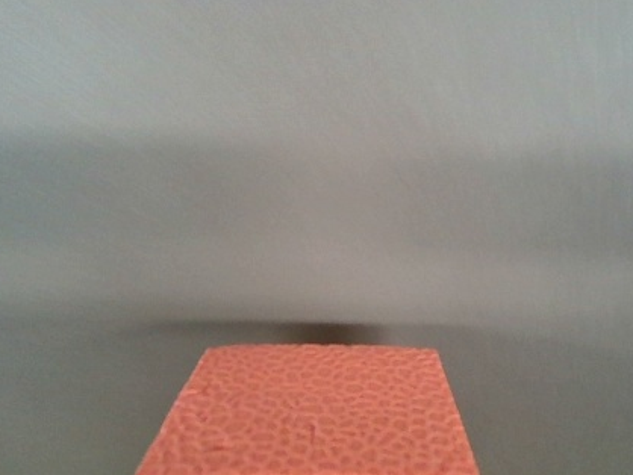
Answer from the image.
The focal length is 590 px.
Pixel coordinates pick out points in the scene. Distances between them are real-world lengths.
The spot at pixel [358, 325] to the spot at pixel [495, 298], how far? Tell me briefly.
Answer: Best guess: 1.8 inches.
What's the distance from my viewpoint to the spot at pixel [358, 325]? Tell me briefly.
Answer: 7.3 inches or so.
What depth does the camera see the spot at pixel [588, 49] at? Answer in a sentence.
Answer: It's 6.6 inches away.
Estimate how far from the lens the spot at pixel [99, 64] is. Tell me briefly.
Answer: 6.9 inches or so.
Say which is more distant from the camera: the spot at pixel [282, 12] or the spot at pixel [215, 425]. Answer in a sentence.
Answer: The spot at pixel [282, 12] is the more distant one.
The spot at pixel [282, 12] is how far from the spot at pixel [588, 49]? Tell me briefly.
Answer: Looks like 3.5 inches.
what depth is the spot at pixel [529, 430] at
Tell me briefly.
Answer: 7.5 inches.
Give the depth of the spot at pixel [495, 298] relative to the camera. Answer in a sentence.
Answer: It's about 7.2 inches away.
